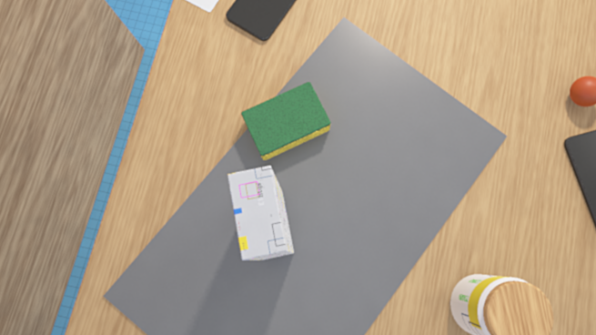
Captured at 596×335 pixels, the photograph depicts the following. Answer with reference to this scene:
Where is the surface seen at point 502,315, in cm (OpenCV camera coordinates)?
(19.4, 14.0, 43.5)

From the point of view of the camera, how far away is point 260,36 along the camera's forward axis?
61.8 centimetres

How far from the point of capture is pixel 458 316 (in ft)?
1.715

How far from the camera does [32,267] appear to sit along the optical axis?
1.077m

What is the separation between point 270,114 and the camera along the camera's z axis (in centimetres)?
57.0

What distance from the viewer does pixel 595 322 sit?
54.3 centimetres

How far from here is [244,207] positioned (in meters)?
0.417

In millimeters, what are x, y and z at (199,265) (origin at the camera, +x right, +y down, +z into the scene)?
(-117, 116, 569)

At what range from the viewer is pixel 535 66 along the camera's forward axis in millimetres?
607

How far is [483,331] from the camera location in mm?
451

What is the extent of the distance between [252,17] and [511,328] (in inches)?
18.87

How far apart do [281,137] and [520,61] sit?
0.341 meters

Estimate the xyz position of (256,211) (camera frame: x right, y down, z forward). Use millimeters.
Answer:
(-37, 39, 416)

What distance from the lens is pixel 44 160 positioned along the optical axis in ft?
3.370

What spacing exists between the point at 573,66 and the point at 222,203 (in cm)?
50.0
